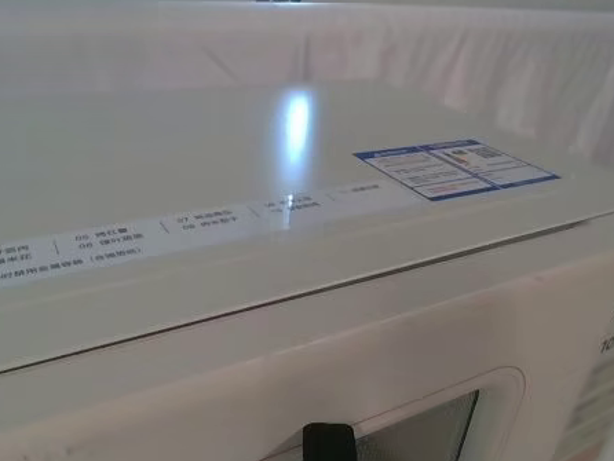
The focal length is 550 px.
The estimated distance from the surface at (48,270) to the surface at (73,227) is three centimetres.
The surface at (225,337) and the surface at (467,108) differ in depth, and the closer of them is the surface at (225,337).
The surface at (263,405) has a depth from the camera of sixteen centimetres.
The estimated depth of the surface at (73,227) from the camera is twenty centimetres.
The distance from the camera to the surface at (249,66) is forty-nine centimetres.
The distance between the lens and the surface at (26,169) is twenty-five centimetres.
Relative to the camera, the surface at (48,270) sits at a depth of eighteen centimetres.
